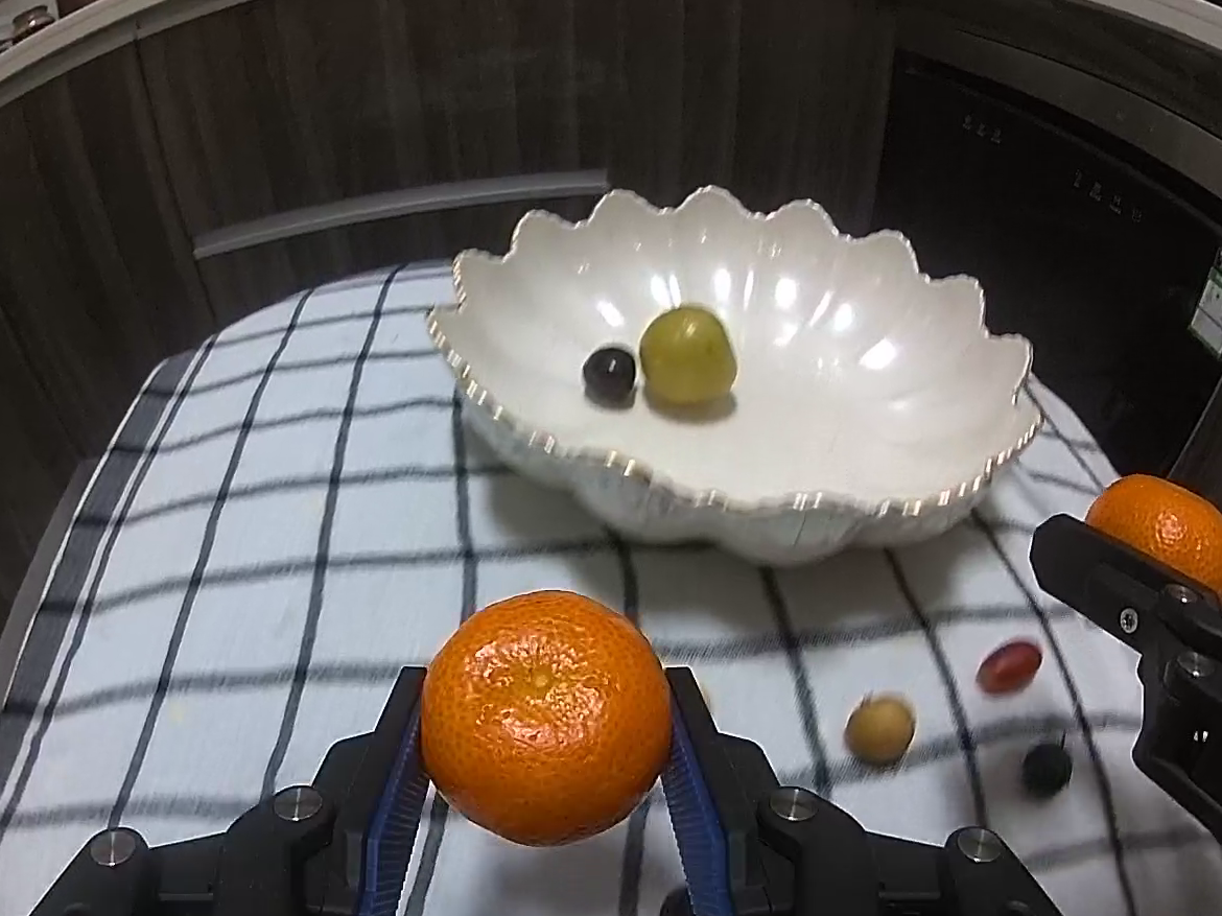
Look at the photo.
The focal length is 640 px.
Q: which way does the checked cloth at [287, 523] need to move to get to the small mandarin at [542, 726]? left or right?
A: Right.
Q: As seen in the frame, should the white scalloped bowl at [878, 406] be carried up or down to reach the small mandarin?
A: Down.
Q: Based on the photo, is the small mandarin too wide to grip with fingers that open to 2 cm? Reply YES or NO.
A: YES.
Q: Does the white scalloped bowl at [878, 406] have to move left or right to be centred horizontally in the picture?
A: Left.
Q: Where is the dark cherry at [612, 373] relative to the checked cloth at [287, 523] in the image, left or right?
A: Right.
